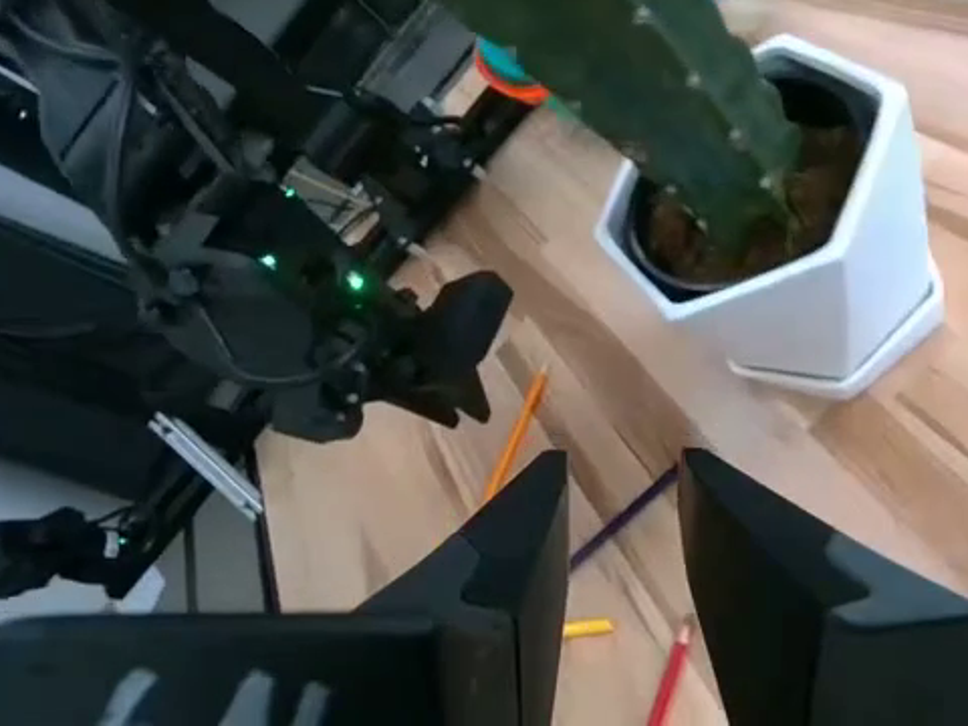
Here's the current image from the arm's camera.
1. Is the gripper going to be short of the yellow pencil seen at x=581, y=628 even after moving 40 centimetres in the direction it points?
No.
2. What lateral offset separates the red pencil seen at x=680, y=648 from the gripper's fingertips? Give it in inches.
2.0 to the right
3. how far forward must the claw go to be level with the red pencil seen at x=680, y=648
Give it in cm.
18.5
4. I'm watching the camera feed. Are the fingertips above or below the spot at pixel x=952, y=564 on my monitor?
Above.
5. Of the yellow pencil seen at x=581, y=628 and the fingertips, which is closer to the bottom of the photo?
The yellow pencil seen at x=581, y=628.
